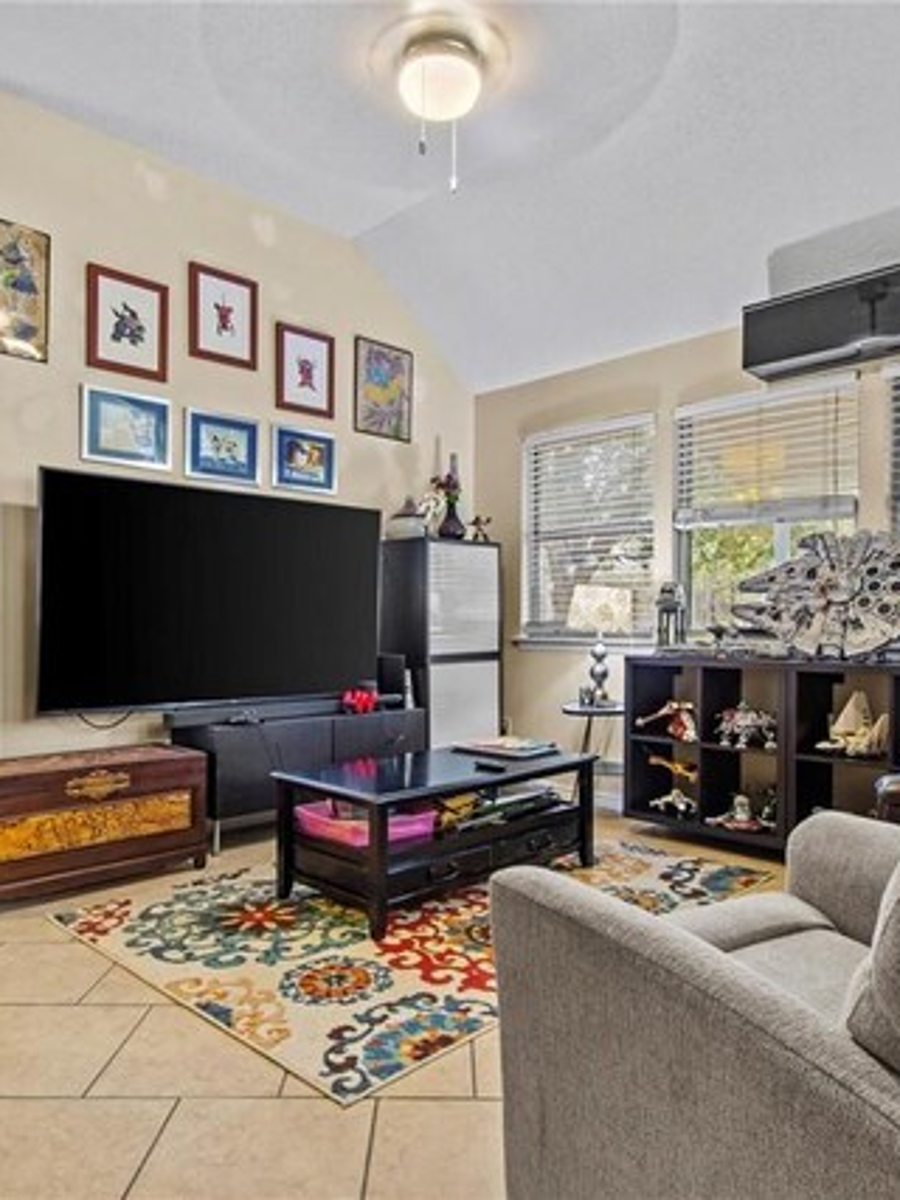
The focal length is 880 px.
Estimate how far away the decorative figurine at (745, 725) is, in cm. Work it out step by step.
Opposite edges: (714, 728), (776, 728)
True size ~ 26.7 cm
Size in pixels = 776 - 714 = 62 px
Distance from the camera = focal length * true size / size in pixels = 880 * 26.7 / 62 = 379.0 cm
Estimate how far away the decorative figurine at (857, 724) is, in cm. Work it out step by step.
Opposite edges: (817, 743), (887, 742)
True size ~ 27.9 cm
Size in pixels = sqrt((887 - 817)**2 + (743 - 742)**2) = 70 px
Distance from the camera = focal length * true size / size in pixels = 880 * 27.9 / 70 = 350.7 cm
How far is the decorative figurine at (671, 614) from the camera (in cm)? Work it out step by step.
Opposite edges: (671, 581), (673, 647)
True size ~ 31.8 cm
Size in pixels = sqrt((673 - 671)**2 + (647 - 581)**2) = 66 px
Distance from the camera = focal length * true size / size in pixels = 880 * 31.8 / 66 = 424.0 cm
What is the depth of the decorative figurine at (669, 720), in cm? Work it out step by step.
Opposite edges: (634, 719), (698, 734)
True size ~ 29.9 cm
Size in pixels = sqrt((698 - 634)**2 + (734 - 719)**2) = 66 px
Distance from the camera = focal length * true size / size in pixels = 880 * 29.9 / 66 = 398.7 cm
